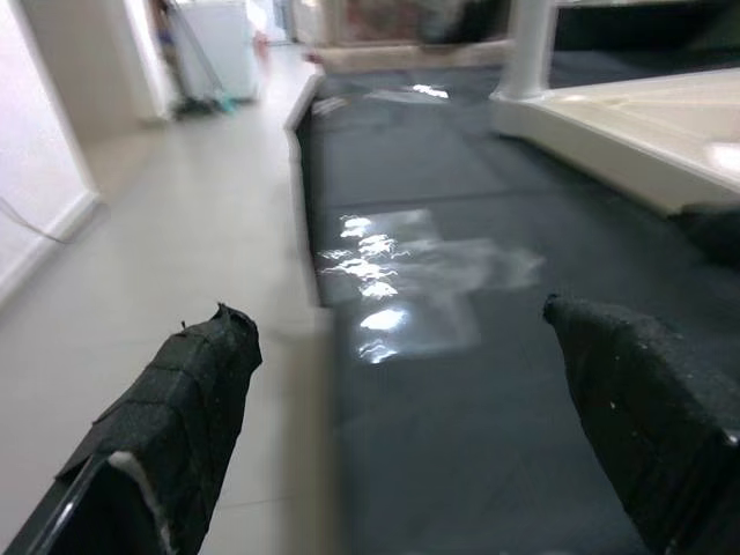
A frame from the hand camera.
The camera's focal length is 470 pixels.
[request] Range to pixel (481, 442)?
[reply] approx. 16.1 centimeters
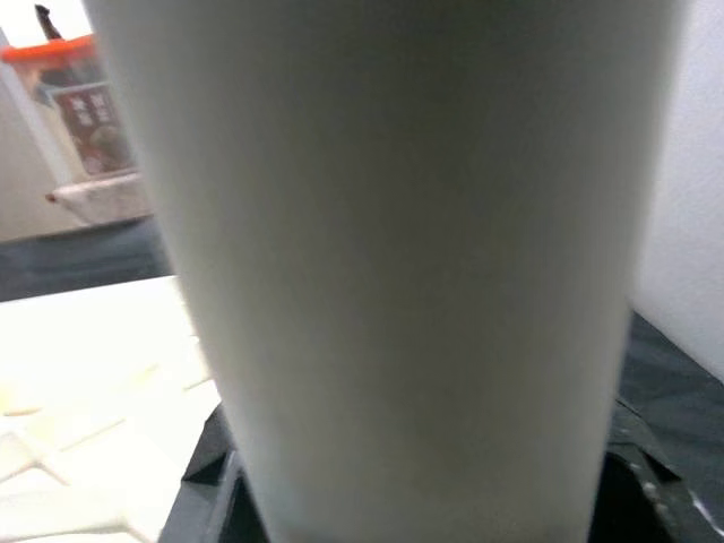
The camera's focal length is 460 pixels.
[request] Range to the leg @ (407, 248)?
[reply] approx. 4.6 centimeters
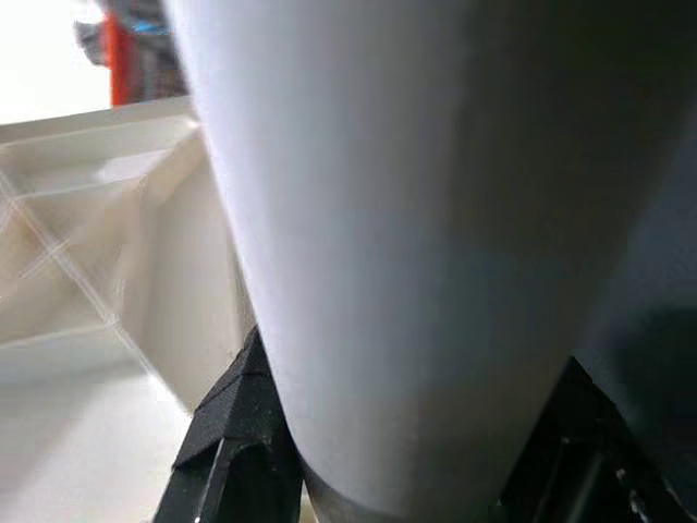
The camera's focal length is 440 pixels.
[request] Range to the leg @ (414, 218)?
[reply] approx. 5.4 centimeters
